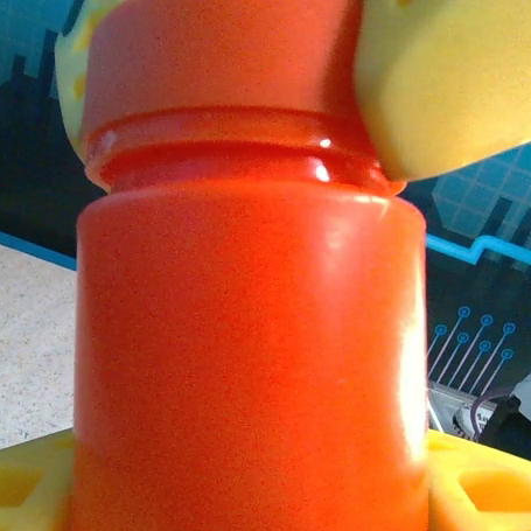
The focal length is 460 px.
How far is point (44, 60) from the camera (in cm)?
62.1
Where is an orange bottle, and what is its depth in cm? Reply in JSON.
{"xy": [250, 341], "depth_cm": 5.1}
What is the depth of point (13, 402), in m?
0.39
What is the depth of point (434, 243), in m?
0.65
